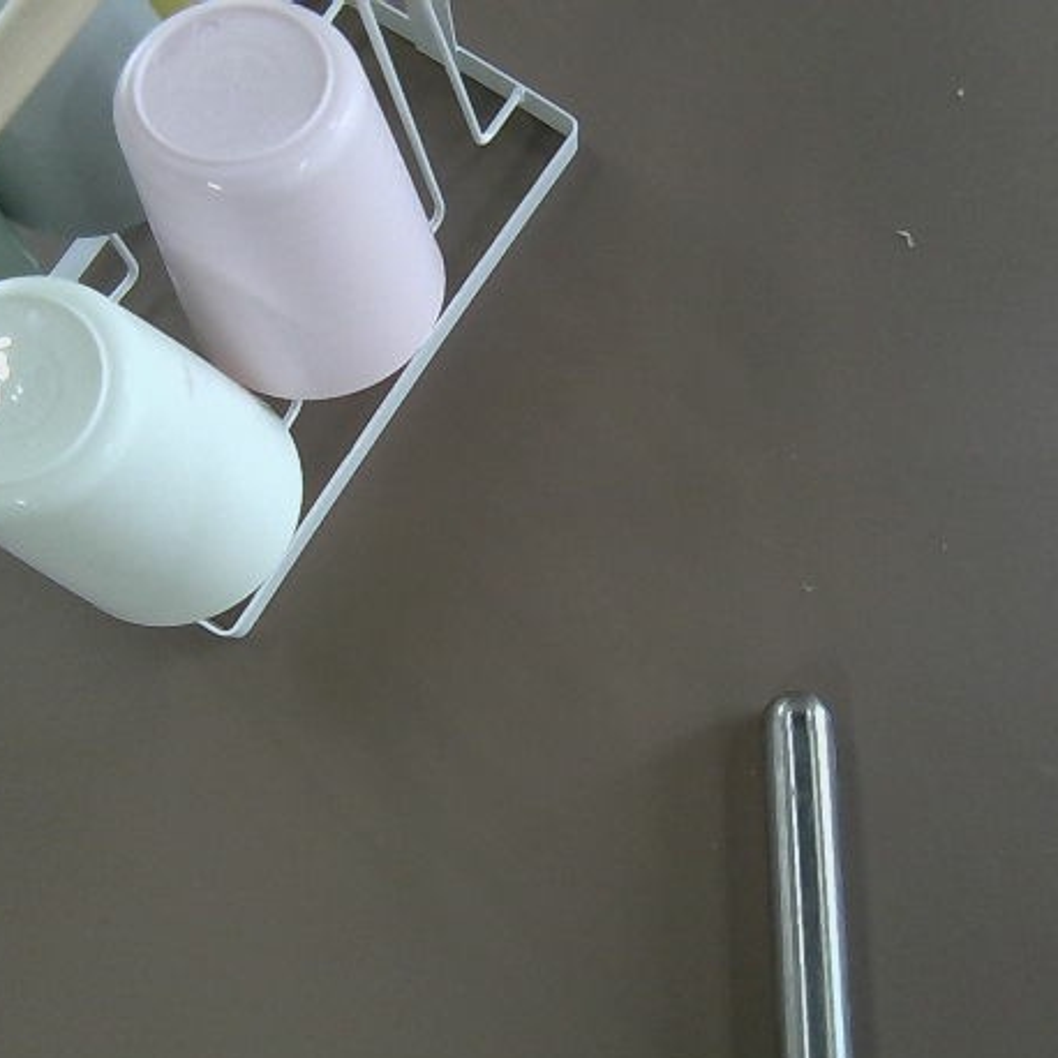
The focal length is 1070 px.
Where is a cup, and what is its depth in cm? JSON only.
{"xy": [278, 195], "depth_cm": 24.4}
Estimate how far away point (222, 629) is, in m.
0.386
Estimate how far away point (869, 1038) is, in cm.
36.9
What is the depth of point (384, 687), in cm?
38.5
